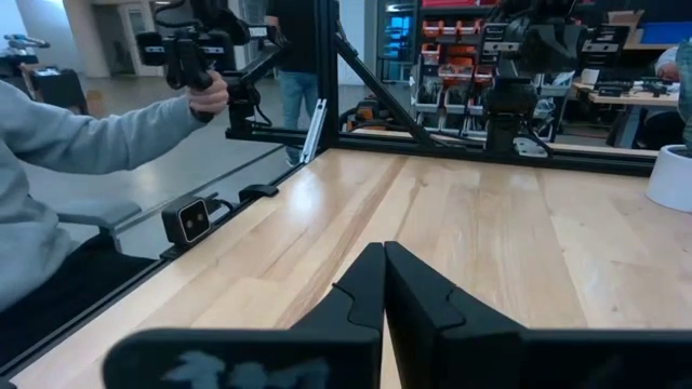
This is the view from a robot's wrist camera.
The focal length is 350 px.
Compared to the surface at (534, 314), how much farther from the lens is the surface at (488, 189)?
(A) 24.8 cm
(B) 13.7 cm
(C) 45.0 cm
A
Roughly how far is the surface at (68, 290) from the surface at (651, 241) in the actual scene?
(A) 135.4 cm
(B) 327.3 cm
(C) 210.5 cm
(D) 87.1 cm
D
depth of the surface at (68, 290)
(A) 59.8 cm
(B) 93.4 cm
A
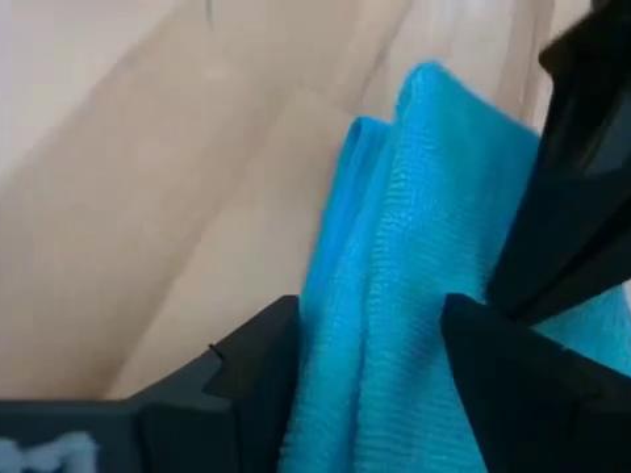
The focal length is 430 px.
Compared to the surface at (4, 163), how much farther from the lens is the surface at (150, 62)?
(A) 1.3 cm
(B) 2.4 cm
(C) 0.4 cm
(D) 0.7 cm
B
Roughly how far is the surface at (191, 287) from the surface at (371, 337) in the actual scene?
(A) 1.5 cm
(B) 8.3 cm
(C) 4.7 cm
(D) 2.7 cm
C
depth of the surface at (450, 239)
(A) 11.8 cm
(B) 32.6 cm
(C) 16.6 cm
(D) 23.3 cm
A
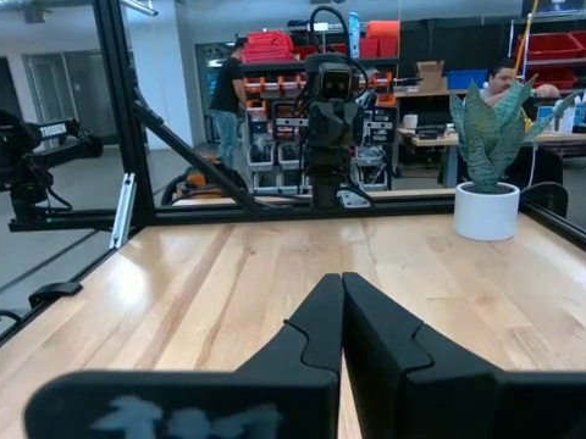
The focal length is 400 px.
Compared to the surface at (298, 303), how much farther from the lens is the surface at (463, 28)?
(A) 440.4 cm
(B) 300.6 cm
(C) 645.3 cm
B
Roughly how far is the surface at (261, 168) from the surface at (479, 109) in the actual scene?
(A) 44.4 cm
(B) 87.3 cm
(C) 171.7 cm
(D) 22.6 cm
C
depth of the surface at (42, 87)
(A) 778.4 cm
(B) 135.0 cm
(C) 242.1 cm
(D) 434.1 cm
D
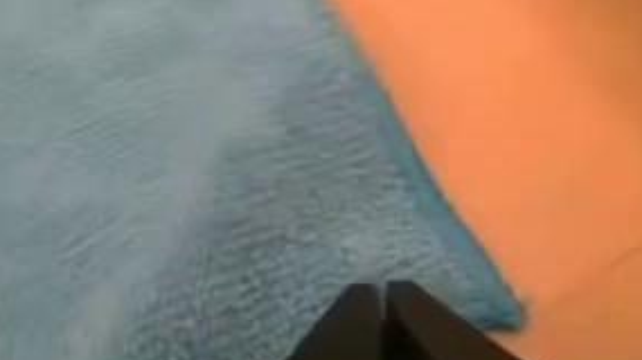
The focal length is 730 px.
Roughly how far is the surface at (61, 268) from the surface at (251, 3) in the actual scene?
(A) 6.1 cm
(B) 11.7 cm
A
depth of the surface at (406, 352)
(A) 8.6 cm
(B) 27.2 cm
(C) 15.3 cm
A
